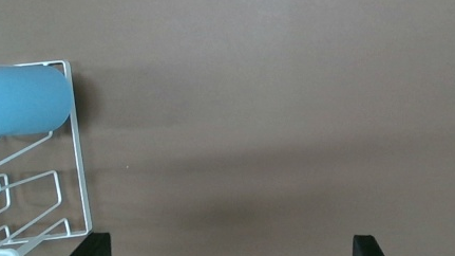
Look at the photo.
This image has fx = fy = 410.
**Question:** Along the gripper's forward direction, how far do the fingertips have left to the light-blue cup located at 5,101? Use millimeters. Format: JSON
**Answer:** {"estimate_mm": 237}

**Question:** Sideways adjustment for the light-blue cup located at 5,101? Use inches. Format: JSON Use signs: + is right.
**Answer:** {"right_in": -9.4}

